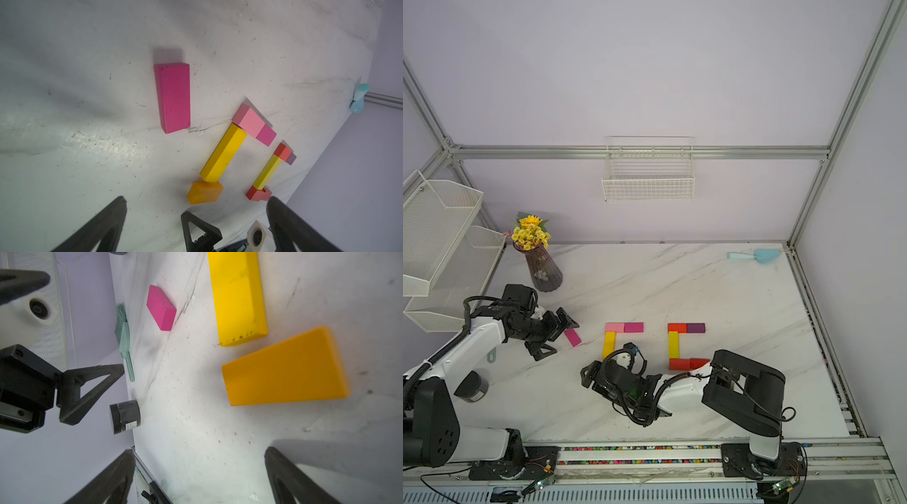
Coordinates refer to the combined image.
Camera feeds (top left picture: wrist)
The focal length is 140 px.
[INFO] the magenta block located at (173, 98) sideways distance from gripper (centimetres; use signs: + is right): -2
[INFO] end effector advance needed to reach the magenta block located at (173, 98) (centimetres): 6
